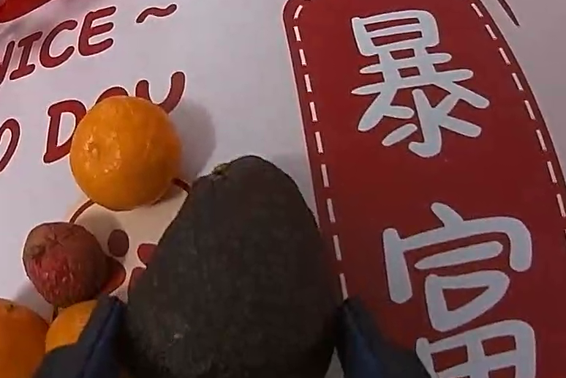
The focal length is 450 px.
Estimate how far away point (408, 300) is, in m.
0.136
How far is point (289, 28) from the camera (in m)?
0.185
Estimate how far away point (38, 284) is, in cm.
14.6
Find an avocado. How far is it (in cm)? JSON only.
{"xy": [232, 305], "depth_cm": 10.1}
